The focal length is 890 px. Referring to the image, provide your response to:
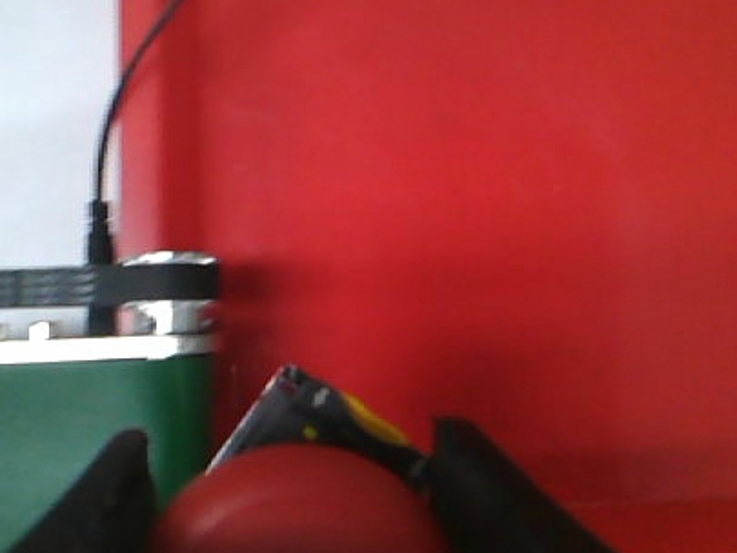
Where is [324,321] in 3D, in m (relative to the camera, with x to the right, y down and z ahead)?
(-0.014, 0.015, 0.297)

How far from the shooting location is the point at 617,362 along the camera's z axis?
30.6 centimetres

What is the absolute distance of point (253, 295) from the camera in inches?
11.58

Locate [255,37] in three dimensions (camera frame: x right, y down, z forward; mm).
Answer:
(-38, -82, 301)

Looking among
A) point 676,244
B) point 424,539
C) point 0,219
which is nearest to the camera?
point 424,539

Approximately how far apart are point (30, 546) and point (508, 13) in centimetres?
26.9

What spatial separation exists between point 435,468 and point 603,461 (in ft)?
0.673

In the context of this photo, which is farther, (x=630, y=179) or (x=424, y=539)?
(x=630, y=179)

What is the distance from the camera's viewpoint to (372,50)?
306 mm

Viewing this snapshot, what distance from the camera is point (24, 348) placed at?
218 mm

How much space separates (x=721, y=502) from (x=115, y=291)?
20.3 centimetres

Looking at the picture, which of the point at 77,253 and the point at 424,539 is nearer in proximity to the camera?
the point at 424,539

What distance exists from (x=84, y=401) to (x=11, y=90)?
5.09 inches

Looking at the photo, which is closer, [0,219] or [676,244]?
[0,219]

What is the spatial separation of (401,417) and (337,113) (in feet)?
0.340

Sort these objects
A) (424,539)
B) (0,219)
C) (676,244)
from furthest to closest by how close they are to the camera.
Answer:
1. (676,244)
2. (0,219)
3. (424,539)

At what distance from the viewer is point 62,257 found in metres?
0.289

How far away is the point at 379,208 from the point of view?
302 mm

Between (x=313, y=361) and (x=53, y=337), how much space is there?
0.096m

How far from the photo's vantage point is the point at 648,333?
30.8 cm

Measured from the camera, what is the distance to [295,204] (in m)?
0.299

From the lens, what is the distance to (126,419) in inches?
8.65

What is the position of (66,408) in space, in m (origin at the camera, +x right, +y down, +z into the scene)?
(-0.075, 0.033, 0.218)
